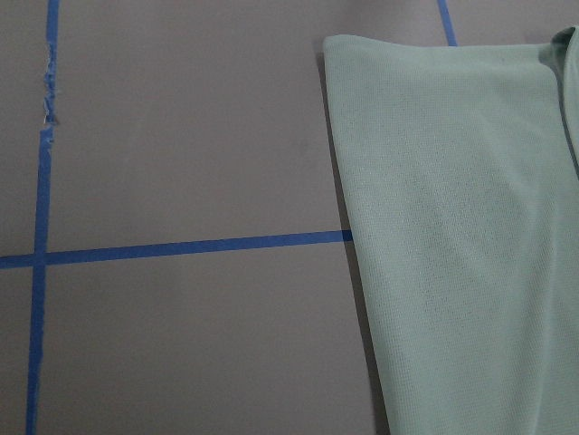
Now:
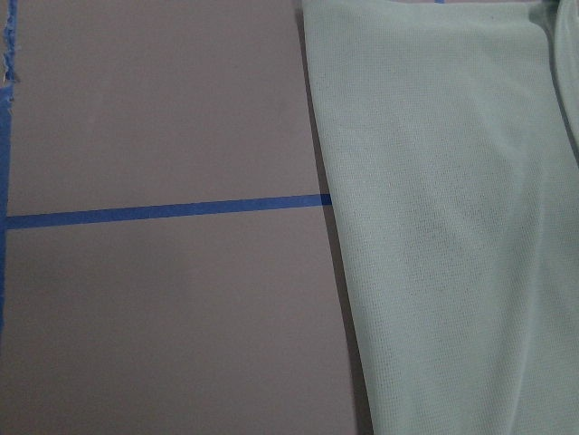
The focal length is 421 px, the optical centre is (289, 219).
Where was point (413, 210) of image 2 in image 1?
[431, 246]
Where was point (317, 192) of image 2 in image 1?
[338, 228]
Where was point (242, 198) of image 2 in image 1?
[268, 235]
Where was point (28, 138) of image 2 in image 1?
[66, 177]
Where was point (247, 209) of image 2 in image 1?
[272, 245]
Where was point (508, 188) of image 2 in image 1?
[522, 225]
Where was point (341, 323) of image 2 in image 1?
[363, 357]
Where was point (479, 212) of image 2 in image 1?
[494, 248]
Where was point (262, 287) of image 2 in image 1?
[287, 321]
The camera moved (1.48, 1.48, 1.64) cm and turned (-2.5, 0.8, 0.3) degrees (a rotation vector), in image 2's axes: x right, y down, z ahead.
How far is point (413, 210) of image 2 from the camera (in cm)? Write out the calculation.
Match in image 1: (431, 246)
Lens distortion: small
Without the rotation = (431, 246) rotated by (2.5, -0.8, -0.3) degrees = (424, 227)
Disparity in y = 227 - 210 = 17 px
Pixels from centre = 227 - 219 = 8 px
Depth = (focal length * move down - pixels from centre * move ahead) / disparity = (421 * 1.48 - 8 * 1.64) / 17 = (623.08 - 13.12) / 17 = 609.96 / 17 = 35.9 cm
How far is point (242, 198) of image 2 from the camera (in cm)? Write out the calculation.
Match in image 1: (268, 235)
Lens distortion: small
Without the rotation = (268, 235) rotated by (2.5, -0.8, -0.3) degrees = (262, 217)
Disparity in x = 262 - 242 = 20 px
Pixels from centre = 262 - 289 = -27 px
Depth = (focal length * move right - pixels from centre * move ahead) / disparity = (421 * 1.48 - (-27) * 1.64) / 20 = (623.08 - (-44.28)) / 20 = 667.36 / 20 = 33.4 cm
